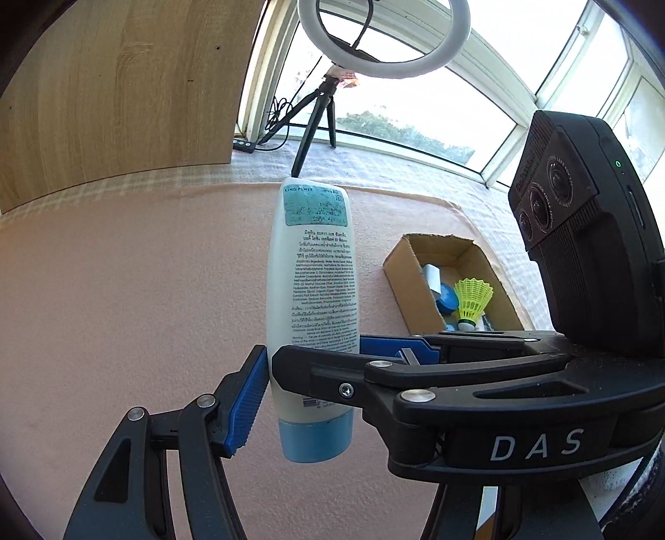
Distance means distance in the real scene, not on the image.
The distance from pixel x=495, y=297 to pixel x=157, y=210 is 0.506m.
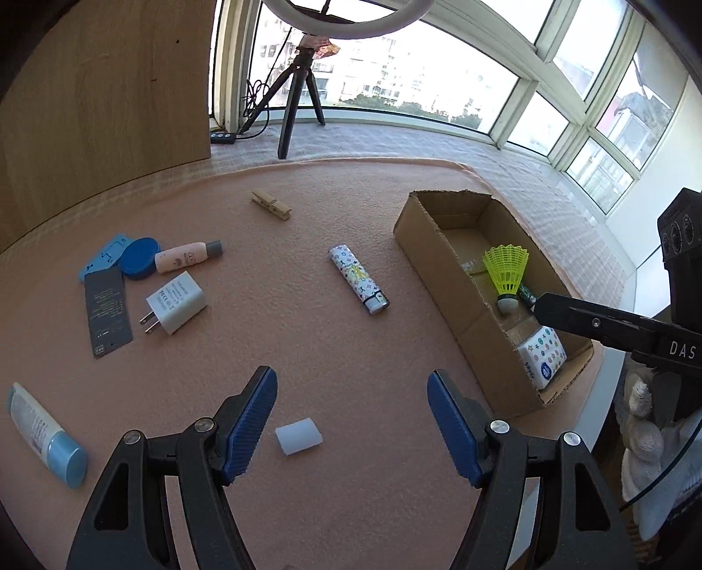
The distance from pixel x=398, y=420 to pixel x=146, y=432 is 0.208m.
